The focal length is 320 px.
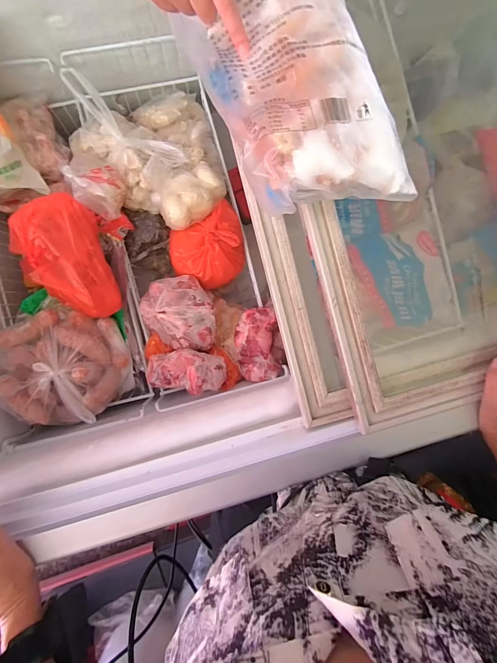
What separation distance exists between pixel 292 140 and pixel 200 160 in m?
0.481

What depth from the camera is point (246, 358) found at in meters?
0.689

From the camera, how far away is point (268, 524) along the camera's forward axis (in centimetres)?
35.3

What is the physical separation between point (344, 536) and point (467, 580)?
75mm

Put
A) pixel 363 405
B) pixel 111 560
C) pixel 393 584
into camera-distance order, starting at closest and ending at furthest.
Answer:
pixel 393 584 < pixel 363 405 < pixel 111 560

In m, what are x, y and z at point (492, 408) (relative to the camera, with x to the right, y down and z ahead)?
(0.315, 0.098, 0.417)

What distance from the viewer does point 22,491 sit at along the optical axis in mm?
429

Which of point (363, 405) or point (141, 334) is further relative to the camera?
point (141, 334)

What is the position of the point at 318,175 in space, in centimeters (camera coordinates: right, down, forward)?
(7.3, -16.6, 32.8)

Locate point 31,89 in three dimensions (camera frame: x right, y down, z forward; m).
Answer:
(-0.469, -0.523, 0.653)

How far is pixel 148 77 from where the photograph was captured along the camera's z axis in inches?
26.94

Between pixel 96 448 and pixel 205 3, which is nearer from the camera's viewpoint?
pixel 205 3

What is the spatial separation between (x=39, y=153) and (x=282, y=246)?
61.5cm

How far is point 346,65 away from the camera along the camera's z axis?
0.318 m

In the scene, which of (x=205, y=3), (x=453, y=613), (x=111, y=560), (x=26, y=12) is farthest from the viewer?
(x=111, y=560)

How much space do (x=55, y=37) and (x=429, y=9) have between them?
34.95 inches

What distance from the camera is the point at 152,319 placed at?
0.668 metres

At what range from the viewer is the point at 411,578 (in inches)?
8.06

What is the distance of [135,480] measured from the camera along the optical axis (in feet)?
1.434

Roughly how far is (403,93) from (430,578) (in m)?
0.700

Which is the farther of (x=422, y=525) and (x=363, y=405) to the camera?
(x=363, y=405)

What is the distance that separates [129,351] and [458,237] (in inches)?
33.80

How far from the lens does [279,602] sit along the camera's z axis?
20.6 centimetres
